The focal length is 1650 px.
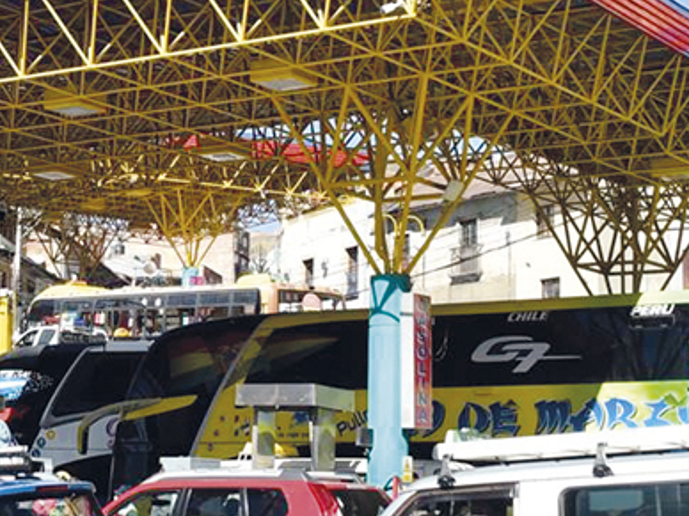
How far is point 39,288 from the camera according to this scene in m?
69.2

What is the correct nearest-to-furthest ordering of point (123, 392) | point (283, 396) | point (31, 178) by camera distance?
point (283, 396) → point (123, 392) → point (31, 178)

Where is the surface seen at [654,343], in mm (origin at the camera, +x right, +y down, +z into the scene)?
(4211, 1175, 23510)

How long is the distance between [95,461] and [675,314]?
912cm

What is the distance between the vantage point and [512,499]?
997 centimetres

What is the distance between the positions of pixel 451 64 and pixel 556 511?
1656 centimetres

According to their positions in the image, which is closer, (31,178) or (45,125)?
(45,125)

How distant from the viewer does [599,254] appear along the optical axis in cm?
3897

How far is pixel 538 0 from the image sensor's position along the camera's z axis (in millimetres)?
23756

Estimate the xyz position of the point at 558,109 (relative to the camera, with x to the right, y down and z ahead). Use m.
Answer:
(3.58, -2.53, 28.73)

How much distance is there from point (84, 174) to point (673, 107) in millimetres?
12880

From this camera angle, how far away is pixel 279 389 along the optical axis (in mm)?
22021

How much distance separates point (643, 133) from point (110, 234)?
90.1ft

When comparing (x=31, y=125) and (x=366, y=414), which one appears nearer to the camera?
(x=366, y=414)

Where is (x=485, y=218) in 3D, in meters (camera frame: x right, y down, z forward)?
(5.23, -1.48, 63.51)

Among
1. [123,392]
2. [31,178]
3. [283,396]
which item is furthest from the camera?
[31,178]

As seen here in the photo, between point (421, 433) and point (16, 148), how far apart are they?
12279 mm

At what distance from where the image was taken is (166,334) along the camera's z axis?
2667 cm

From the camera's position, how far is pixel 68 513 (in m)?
10.8

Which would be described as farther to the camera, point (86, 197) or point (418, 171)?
point (86, 197)

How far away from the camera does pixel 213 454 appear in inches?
983

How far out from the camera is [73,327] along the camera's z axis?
38.2m

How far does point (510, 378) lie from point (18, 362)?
8.64m
